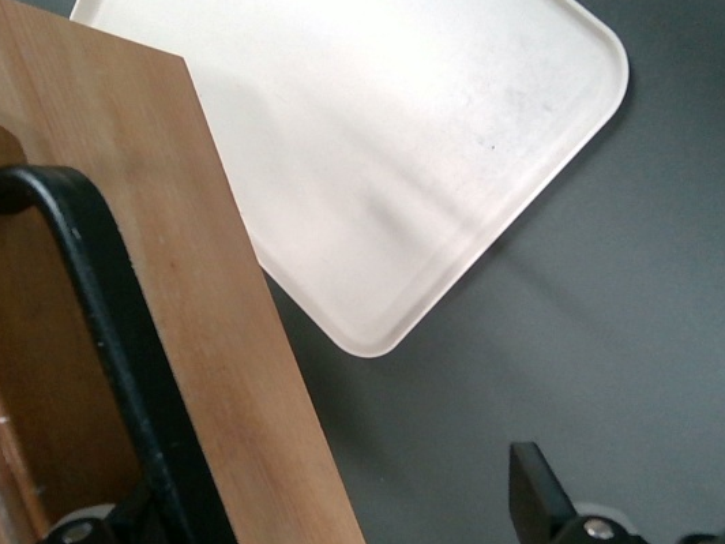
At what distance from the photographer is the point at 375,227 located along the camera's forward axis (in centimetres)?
37.4

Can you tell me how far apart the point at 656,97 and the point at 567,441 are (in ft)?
0.733

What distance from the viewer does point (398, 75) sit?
348 millimetres

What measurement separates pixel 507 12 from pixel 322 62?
0.128 m

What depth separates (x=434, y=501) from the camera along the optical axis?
399mm

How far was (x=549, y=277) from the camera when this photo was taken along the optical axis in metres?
0.334

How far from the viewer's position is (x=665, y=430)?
1.054 ft

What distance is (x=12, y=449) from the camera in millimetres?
122

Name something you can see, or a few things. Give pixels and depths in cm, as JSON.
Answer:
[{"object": "black handle", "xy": [119, 355], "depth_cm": 11.1}]

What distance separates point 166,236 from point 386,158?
211 mm

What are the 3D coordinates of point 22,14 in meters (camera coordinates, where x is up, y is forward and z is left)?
(0.077, 0.160, 0.102)

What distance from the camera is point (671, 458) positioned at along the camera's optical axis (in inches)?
12.72

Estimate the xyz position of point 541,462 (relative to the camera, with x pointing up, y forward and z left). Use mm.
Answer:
(-46, 124, -43)

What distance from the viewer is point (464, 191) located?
1.128 feet

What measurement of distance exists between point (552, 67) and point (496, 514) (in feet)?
1.014

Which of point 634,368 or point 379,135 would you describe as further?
point 379,135

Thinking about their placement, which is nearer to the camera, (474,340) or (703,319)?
(703,319)

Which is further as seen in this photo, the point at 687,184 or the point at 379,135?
the point at 379,135
